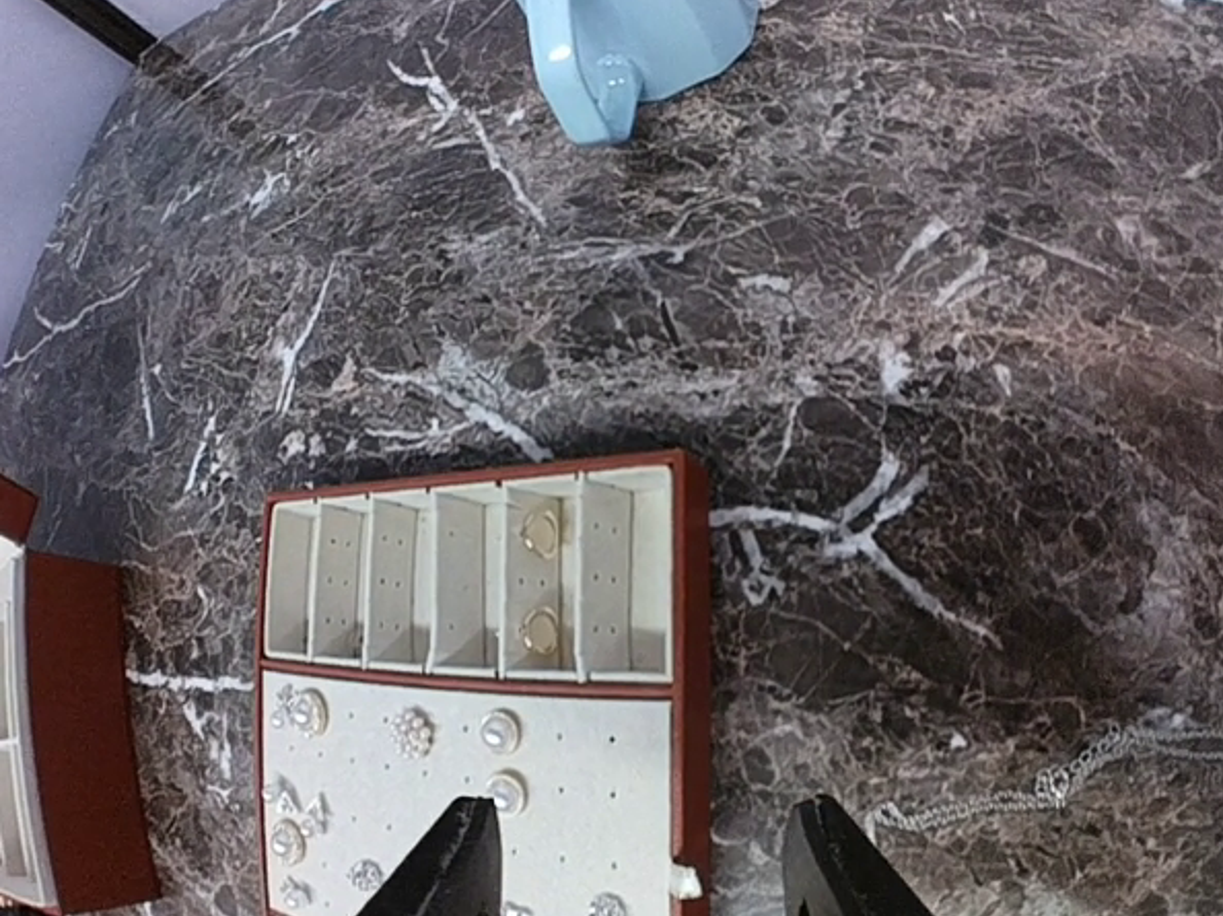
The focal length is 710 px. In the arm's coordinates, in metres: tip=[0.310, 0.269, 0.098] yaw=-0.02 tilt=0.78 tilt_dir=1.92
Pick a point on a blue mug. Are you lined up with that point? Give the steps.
Blue mug: pixel (629, 40)
Where the gripper would land if it went straight down: (757, 753)
Error right in the picture ≈ -0.020 m
Error up in the picture ≈ 0.213 m
Picture right, in the arm's axes = (cos(yaw), sin(yaw)) = (cos(-0.02), sin(-0.02)) = (1.000, -0.020)
Picture up, in the arm's axes = (-sin(yaw), cos(yaw)) = (0.020, 1.000)
Move = error right × picture right + error up × picture up = -0.020 × (1.000, -0.020) + 0.213 × (0.020, 1.000) = (-0.016, 0.213) m
Goal = tip + move = (0.310, 0.269) + (-0.016, 0.213) = (0.294, 0.482) m
Length of the move = √((-0.016)² + 0.213²) = 0.214 m
Lined up (within 0.02 m)? 0.214 ≥ 0.02, so no
